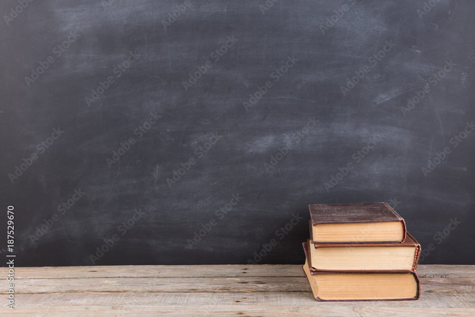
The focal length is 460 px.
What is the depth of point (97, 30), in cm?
79.8
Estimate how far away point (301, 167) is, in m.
0.803
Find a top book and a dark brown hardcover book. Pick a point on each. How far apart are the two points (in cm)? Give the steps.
Top book: at (356, 223), depth ≈ 67.3 cm
Dark brown hardcover book: at (362, 285), depth ≈ 68.2 cm
Difference across the image ≈ 9.3 cm
Depth difference = 68.2 - 67.3 = 0.9 cm
Distance = √(difference across the image² + depth difference²) = √(9.3² + 0.9²) = 9.3 cm
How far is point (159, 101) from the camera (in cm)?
80.3
